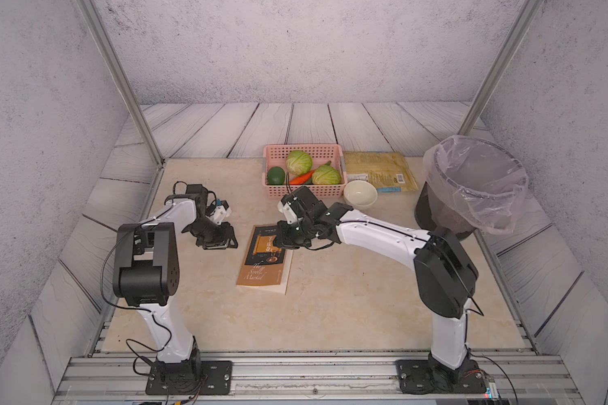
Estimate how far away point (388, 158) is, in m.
1.22
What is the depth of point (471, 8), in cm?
85.4
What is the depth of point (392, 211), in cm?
109.5
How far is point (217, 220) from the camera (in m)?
0.89
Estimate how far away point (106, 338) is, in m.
0.82
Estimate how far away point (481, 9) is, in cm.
85.5
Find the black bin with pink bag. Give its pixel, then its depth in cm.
(470, 181), 95.8 cm
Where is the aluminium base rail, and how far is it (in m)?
(534, 386), 0.728 m
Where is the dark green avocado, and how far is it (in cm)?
(275, 175), 112.6 cm
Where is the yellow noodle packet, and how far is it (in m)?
(390, 171), 1.163 m
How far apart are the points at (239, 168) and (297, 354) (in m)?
0.69
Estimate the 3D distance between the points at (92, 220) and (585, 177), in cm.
123.6
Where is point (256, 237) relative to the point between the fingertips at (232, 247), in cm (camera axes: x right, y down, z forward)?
7.2, -2.3, 3.8
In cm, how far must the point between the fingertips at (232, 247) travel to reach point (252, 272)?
10.4
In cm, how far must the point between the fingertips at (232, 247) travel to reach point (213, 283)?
11.6
